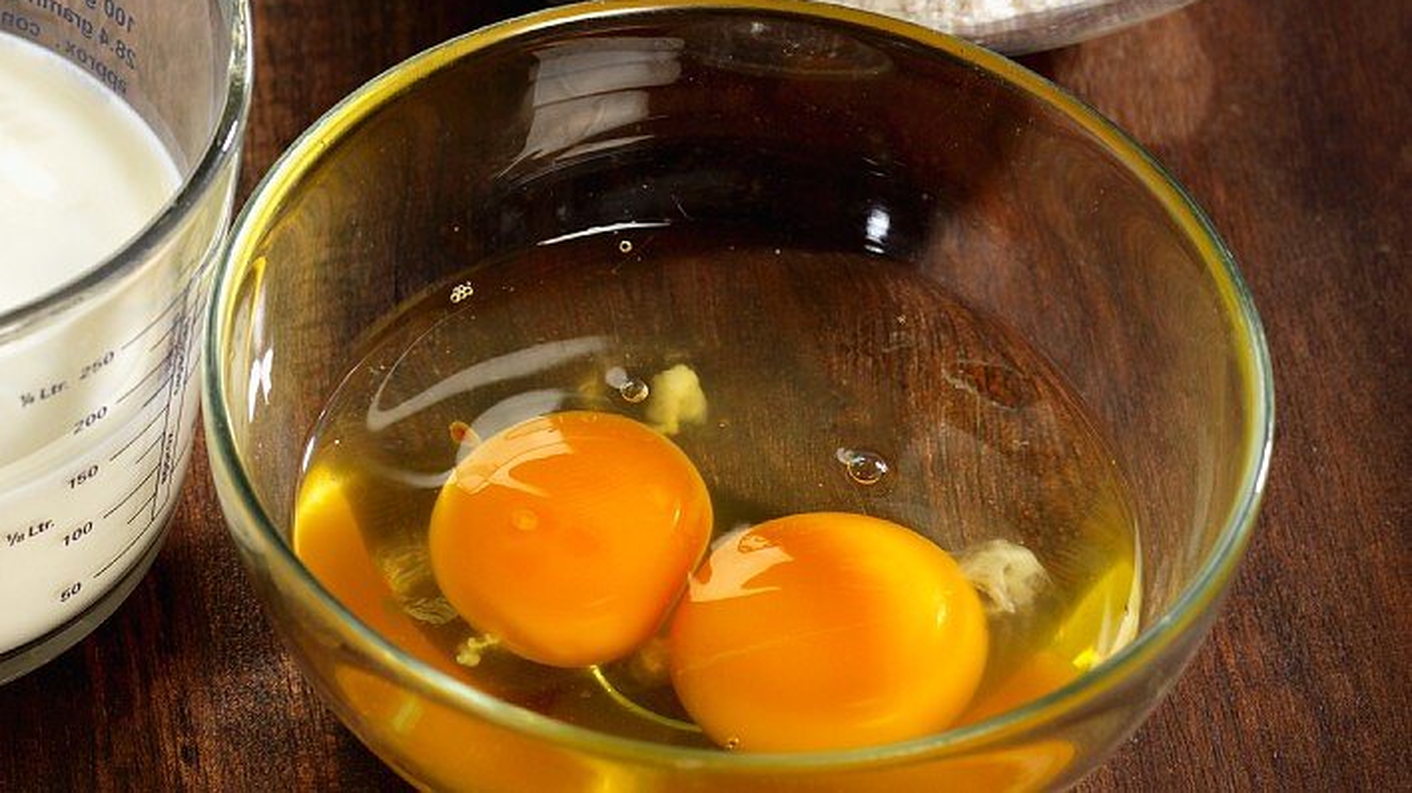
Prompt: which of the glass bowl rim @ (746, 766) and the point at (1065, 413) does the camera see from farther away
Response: the point at (1065, 413)

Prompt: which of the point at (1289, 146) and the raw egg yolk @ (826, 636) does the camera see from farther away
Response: the point at (1289, 146)

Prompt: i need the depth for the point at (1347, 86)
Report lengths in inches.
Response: 22.9 in

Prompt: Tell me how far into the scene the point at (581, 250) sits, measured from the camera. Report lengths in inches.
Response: 20.8 in

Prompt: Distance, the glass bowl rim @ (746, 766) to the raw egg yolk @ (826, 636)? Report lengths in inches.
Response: 1.8 in

